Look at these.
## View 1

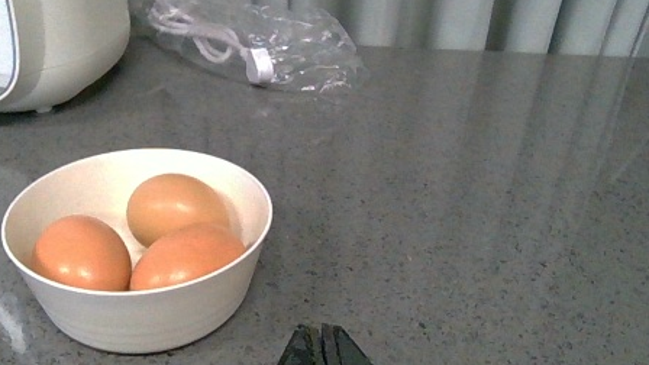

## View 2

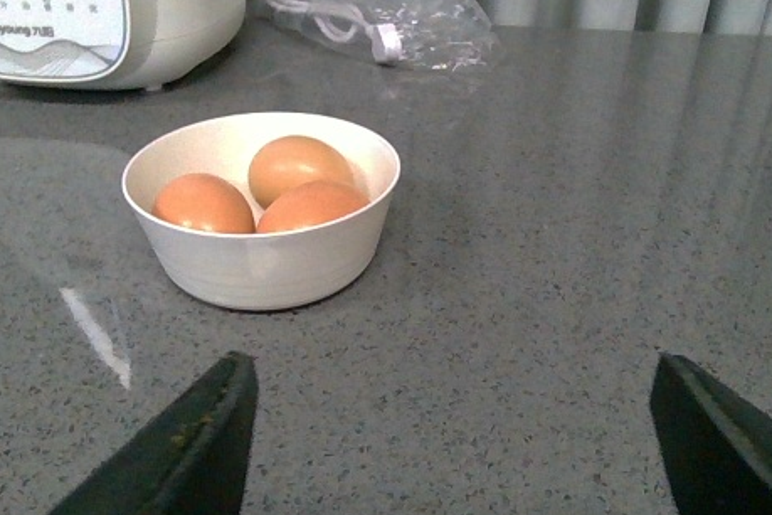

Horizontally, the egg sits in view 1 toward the left.
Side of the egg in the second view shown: left.
